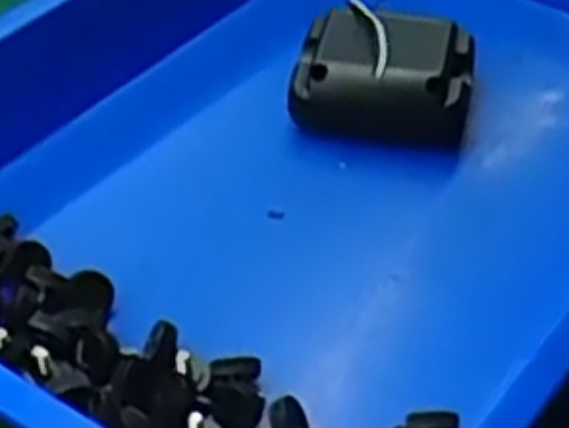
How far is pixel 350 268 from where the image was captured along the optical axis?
0.422 metres

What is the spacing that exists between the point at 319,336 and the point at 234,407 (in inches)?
2.07

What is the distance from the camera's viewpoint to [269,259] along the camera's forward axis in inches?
16.82

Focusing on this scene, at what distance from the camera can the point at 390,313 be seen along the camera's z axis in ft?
1.330

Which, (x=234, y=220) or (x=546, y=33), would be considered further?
(x=546, y=33)

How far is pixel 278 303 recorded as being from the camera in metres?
0.414

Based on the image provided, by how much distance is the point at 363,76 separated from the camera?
1.497 feet

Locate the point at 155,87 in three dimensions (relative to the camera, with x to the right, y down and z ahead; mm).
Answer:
(-52, -51, 475)

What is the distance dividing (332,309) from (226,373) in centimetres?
5.6

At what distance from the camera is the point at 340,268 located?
0.423 m

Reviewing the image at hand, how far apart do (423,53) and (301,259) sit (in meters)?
0.104

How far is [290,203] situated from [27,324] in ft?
0.359

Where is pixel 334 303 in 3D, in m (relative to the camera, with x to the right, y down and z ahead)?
(0.018, 0.032, 0.411)

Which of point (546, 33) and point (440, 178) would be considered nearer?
point (440, 178)

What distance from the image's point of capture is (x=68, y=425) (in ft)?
1.033

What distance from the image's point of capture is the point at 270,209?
1.440 ft

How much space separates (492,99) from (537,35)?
0.211ft

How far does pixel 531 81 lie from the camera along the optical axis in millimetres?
510

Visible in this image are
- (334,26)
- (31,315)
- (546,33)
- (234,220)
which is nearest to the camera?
(31,315)

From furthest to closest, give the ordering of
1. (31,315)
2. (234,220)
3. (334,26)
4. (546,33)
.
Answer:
(546,33) → (334,26) → (234,220) → (31,315)

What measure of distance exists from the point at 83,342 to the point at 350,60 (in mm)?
160

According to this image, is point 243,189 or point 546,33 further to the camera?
point 546,33

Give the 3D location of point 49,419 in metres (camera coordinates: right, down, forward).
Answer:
(-0.063, 0.055, 0.317)
